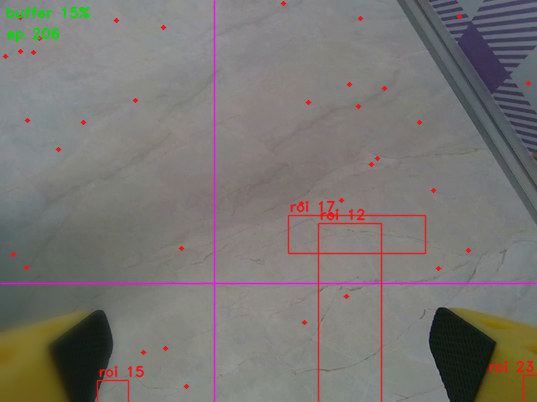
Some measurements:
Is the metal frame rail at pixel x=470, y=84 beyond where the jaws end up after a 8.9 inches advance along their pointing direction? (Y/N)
Y
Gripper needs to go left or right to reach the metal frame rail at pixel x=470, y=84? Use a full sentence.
From the hand's current position, the metal frame rail at pixel x=470, y=84 is to the right.
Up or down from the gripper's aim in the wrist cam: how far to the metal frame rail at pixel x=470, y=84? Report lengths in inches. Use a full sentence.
The vertical component of the metal frame rail at pixel x=470, y=84's offset from the gripper axis, in the wrist image, is 1.1 inches up.
